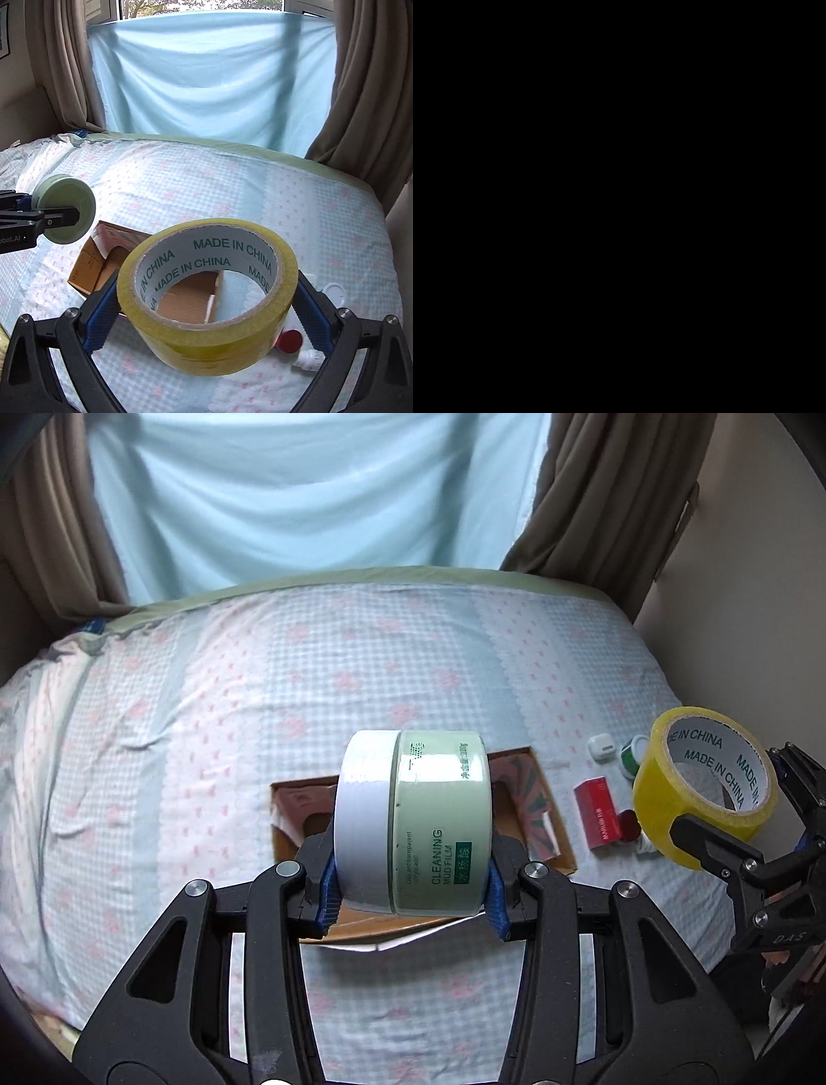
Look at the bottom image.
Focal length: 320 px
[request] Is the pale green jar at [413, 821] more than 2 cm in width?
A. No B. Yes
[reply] B. Yes
